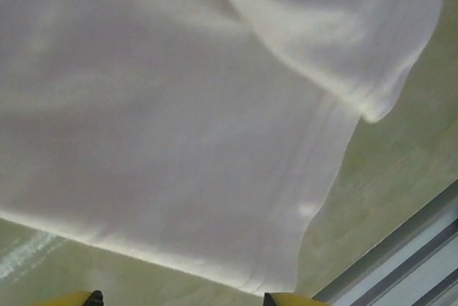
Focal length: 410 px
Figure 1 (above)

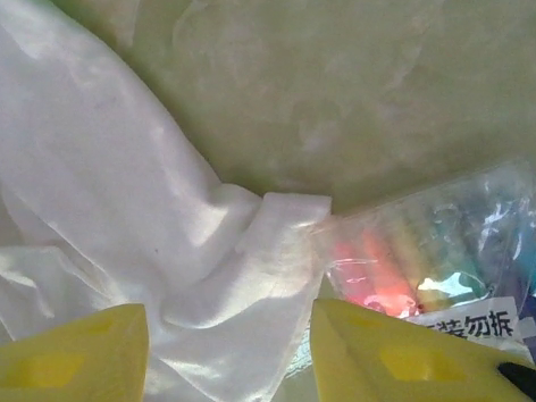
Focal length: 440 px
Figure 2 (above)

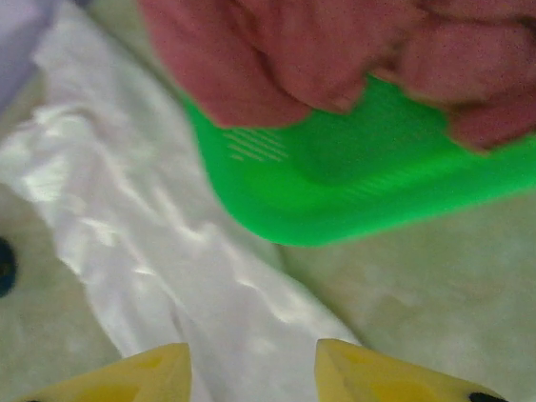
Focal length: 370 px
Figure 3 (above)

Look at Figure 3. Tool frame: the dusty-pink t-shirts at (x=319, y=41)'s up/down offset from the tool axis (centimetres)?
7 up
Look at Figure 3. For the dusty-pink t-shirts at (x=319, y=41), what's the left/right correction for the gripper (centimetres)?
5 right
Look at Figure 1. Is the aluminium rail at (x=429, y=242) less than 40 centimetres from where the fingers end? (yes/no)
yes
